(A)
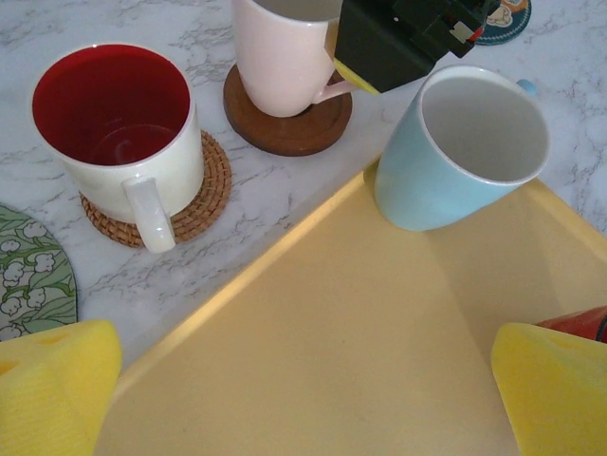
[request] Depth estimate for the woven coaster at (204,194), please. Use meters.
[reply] 0.273
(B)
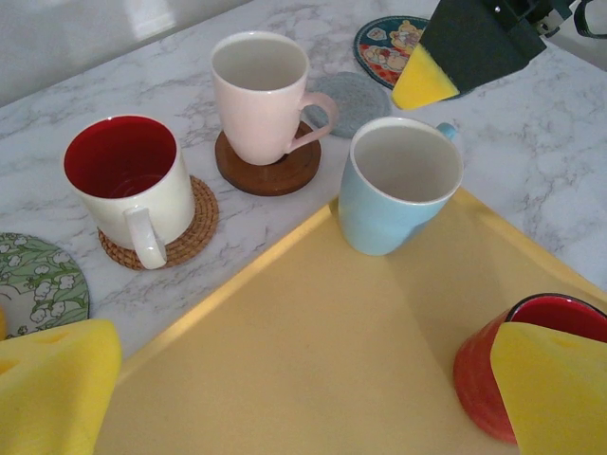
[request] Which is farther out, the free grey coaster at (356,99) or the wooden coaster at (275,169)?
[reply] free grey coaster
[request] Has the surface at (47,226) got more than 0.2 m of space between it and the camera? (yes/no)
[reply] yes
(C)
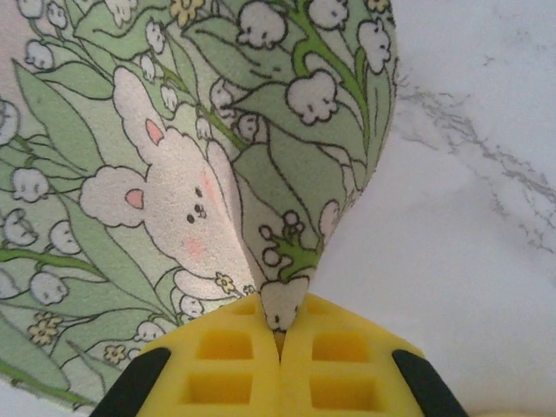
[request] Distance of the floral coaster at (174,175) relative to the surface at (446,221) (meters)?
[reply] 0.102
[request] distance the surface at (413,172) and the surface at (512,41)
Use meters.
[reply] 0.061
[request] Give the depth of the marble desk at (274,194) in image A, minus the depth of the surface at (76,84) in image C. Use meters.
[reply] 0.184
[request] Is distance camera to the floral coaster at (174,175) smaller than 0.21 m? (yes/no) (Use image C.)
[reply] yes
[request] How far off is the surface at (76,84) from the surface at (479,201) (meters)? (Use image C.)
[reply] 0.148
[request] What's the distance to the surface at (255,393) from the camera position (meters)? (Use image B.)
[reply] 0.273
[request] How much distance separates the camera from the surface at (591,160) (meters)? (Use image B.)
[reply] 0.434
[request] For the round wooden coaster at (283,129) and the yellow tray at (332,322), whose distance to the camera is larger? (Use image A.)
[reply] round wooden coaster
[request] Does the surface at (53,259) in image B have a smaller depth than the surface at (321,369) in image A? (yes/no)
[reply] no
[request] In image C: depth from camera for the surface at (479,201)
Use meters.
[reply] 0.131
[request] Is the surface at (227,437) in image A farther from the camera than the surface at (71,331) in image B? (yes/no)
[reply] yes
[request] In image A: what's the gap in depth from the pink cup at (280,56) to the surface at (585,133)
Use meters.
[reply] 0.141
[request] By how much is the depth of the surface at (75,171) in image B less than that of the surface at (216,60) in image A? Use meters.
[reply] 0.055
